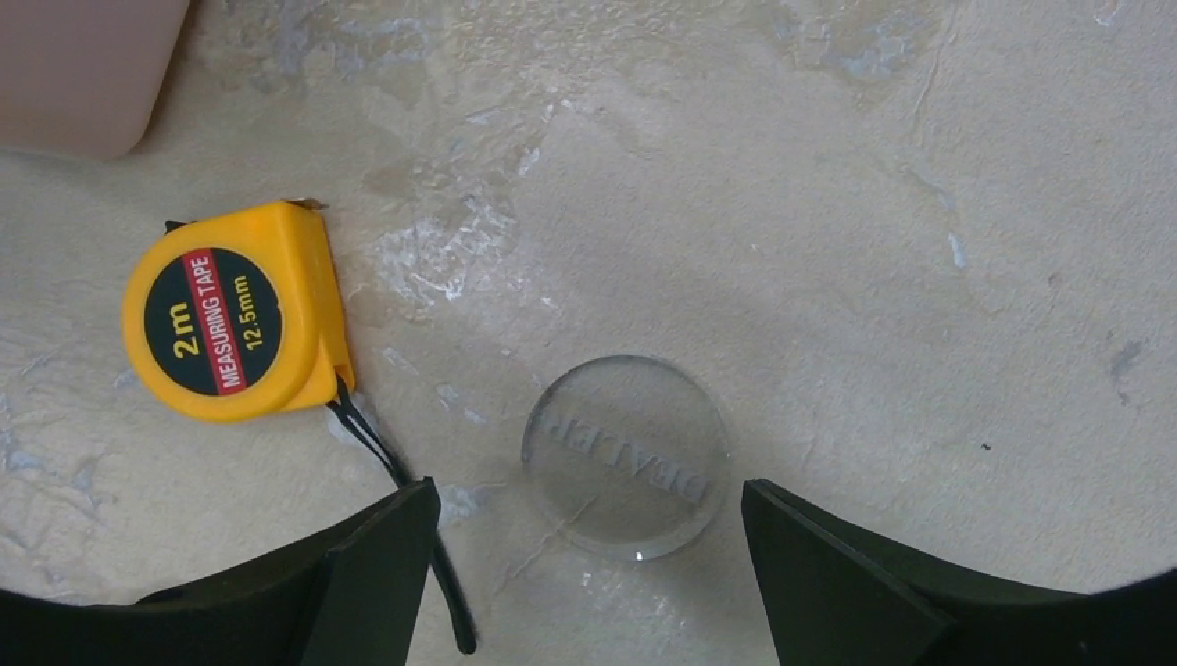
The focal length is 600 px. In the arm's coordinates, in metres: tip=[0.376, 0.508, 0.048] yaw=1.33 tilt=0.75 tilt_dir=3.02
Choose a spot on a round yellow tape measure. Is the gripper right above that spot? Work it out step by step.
Round yellow tape measure: pixel (235, 340)
Going straight down, the gripper lands at: (600, 465)
Error right in the picture: about -0.097 m
Error up in the picture: about 0.037 m
Picture right, in the arm's axes = (cos(yaw), sin(yaw)) = (cos(1.33), sin(1.33)) = (0.238, 0.971)
Picture up, in the arm's axes = (-sin(yaw), cos(yaw)) = (-0.971, 0.238)
Move = error right * picture right + error up * picture up = -0.097 * (0.238, 0.971) + 0.037 * (-0.971, 0.238) = (-0.059, -0.085) m
Goal = tip + move = (0.376, 0.508) + (-0.059, -0.085) = (0.317, 0.423) m
Distance to move = sqrt((-0.059)^2 + (-0.085)^2) = 0.103 m
Lined up (within 0.02 m)? 0.103 >= 0.02, so no
